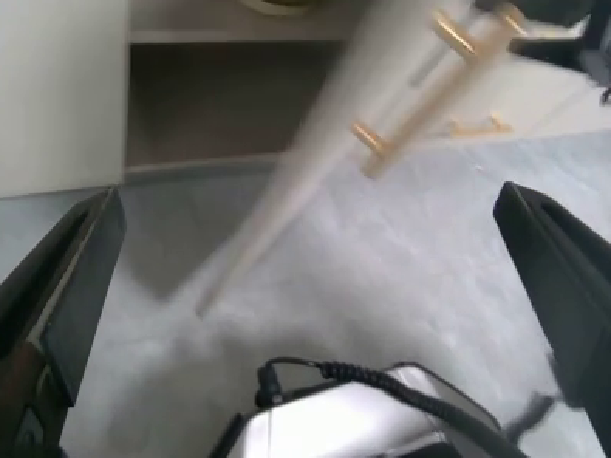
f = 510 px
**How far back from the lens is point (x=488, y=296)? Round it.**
1.02m

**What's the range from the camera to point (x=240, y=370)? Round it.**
0.79m

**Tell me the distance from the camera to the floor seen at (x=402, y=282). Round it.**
0.96m

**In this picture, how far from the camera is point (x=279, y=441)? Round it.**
0.59m

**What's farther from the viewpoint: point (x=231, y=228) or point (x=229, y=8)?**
point (x=231, y=228)

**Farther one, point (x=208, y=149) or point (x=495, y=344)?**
point (x=495, y=344)

